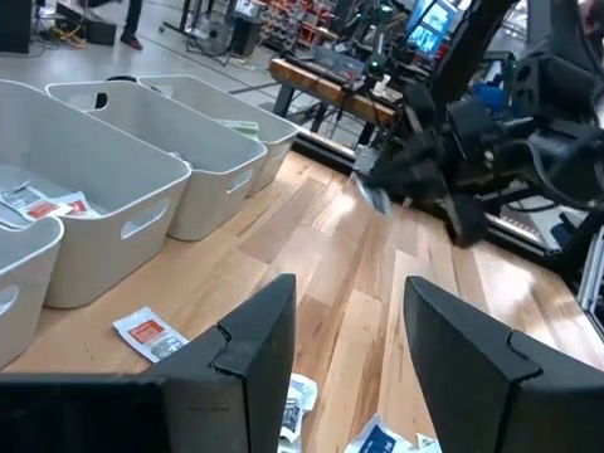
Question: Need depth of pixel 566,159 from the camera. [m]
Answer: 0.365 meters

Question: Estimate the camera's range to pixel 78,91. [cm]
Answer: 43.8 centimeters

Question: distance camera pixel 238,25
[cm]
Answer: 406.5 centimeters

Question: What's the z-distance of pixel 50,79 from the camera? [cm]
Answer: 270.1 centimeters

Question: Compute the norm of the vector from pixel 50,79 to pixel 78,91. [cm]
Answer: 278.4 centimeters

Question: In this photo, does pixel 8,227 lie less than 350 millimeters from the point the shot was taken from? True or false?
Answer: true

